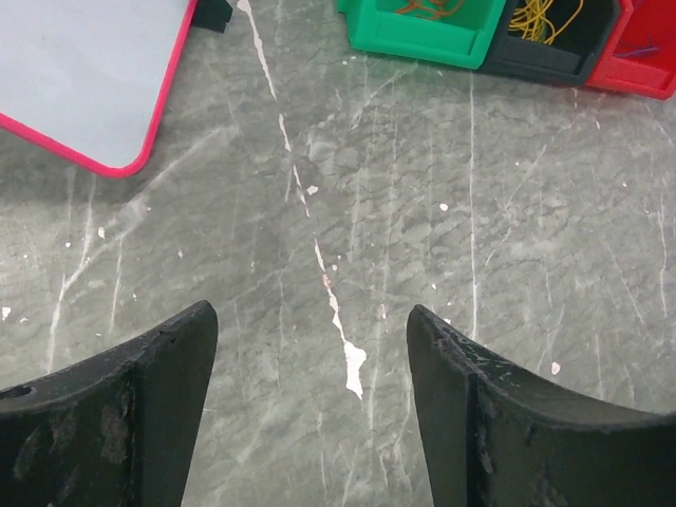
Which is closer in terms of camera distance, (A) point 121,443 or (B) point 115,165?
(A) point 121,443

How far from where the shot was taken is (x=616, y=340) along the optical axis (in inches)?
15.88

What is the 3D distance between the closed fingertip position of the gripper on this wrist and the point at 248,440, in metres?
0.17

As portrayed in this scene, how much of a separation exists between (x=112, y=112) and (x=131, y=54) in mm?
40

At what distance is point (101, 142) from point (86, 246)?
2.52 inches

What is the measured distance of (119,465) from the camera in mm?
80

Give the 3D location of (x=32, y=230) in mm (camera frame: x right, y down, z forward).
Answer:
(-182, -14, 266)

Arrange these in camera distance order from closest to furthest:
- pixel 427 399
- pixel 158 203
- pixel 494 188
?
pixel 427 399 < pixel 158 203 < pixel 494 188

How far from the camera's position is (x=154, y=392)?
0.10 metres

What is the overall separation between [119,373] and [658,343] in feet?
1.57

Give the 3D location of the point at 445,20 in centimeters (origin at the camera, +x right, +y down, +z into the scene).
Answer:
(9.8, -21.4, 41.9)

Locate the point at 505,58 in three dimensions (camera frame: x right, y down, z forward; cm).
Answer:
(14.5, -16.9, 39.7)

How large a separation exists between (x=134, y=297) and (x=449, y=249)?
9.21 inches

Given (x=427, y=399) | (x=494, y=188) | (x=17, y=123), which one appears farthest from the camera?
(x=494, y=188)

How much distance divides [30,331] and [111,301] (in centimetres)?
4.5

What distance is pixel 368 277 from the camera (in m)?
0.34

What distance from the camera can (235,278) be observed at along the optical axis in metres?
0.30

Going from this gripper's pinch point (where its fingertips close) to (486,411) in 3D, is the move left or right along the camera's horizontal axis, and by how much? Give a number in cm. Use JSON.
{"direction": "right", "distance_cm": 3.3}

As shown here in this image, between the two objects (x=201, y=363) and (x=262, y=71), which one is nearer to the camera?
(x=201, y=363)

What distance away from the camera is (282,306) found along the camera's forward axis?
12.09 inches

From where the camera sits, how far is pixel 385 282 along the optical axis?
33.9 centimetres

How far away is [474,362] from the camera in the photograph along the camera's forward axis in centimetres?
9.5

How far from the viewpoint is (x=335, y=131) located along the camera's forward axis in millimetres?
359

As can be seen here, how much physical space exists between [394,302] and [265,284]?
0.10 metres

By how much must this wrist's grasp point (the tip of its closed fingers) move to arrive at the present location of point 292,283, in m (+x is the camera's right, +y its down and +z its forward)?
(-0.023, 0.002, 0.165)

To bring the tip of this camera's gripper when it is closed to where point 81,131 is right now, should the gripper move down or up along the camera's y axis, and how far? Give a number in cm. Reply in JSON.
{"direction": "up", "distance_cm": 8.7}

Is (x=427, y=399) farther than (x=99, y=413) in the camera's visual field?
Yes
